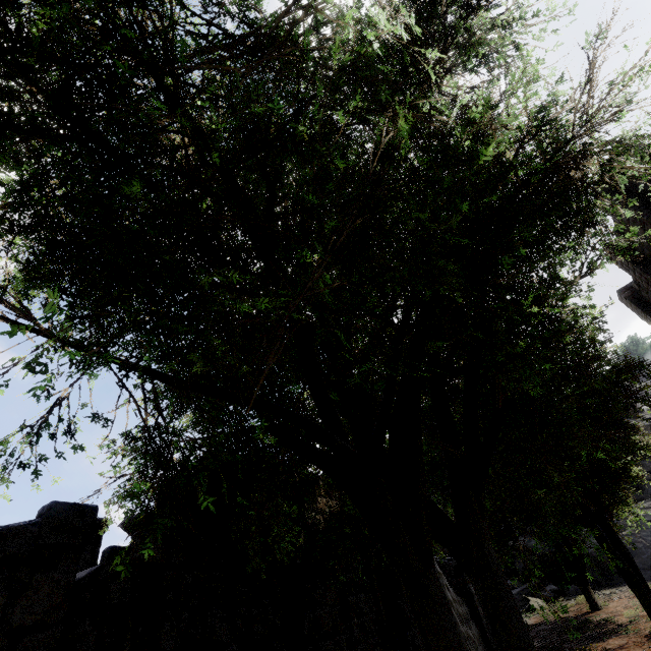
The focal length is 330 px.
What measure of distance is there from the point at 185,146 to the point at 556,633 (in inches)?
823

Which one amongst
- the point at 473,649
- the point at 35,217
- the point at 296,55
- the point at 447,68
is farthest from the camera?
the point at 473,649

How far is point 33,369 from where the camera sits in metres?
2.00

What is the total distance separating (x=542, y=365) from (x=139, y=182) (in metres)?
5.75

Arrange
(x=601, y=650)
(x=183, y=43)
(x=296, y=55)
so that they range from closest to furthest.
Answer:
1. (x=183, y=43)
2. (x=296, y=55)
3. (x=601, y=650)

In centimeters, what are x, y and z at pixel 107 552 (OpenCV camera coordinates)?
(-288, 300, 430)

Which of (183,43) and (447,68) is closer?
(183,43)

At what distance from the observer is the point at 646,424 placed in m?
25.3

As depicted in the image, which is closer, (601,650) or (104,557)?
(104,557)

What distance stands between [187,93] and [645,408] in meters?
37.9

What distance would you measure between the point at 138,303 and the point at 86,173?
0.98m

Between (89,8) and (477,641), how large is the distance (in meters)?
20.5

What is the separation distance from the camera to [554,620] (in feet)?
51.3

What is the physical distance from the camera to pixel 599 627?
13164 millimetres

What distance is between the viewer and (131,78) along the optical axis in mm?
2316

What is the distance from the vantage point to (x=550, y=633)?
1414 cm

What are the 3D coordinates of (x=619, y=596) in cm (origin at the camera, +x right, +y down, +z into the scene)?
(1481, 1364, 1638)

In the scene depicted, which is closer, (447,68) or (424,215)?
(424,215)

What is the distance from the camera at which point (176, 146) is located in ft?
8.01

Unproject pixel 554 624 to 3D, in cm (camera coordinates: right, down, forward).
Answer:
(1071, 1394, 1520)

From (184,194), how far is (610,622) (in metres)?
20.9

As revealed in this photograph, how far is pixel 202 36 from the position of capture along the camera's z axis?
7.72 feet

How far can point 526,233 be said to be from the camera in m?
3.97
